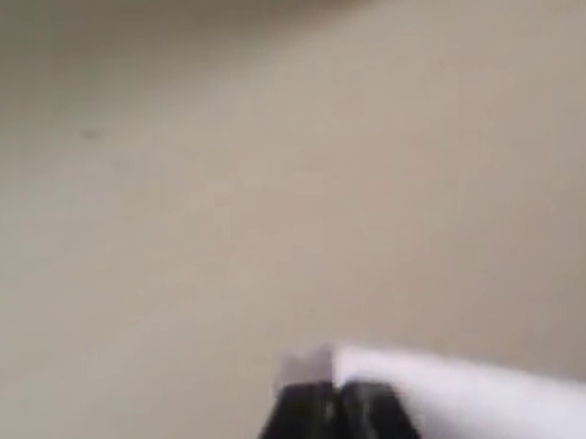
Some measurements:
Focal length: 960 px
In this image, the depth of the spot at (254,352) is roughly 29.4cm.
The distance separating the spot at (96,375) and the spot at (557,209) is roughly 15.1cm.
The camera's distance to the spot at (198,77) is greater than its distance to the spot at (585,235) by 4.3cm.
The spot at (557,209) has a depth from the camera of 27.7cm.
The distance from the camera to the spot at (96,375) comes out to 30.7cm.
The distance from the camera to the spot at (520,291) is 27.6cm.
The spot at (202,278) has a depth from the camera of 30.3cm.
